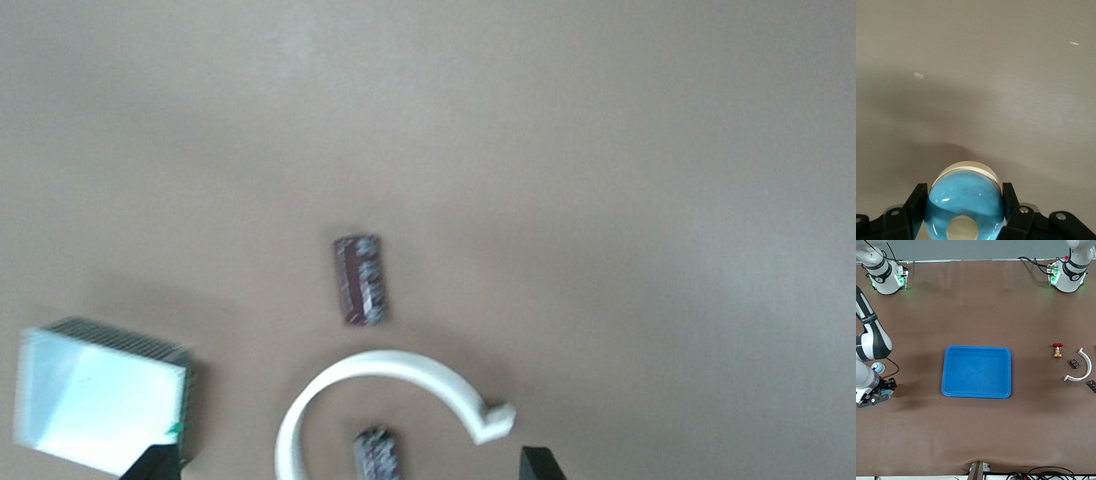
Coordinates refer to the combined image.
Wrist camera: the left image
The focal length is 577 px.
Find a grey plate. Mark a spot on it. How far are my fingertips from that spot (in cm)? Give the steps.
Where the fingertips would meet: at (350, 479), depth ≈ 16.4 cm
Grey plate: at (101, 401), depth ≈ 43.3 cm
Forward = object depth - fingertip depth = 43.3 - 16.4 = 26.9 cm
Right of the fingertips ≈ -20.5 cm
Down from the fingertips ≈ 4.4 cm
Distance = √(forward² + right² + down²) = √(26.9² + (-20.5)² + 4.4²) = 34.1 cm
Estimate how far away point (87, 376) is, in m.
0.432
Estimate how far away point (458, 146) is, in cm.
39.6
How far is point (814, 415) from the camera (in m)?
0.389
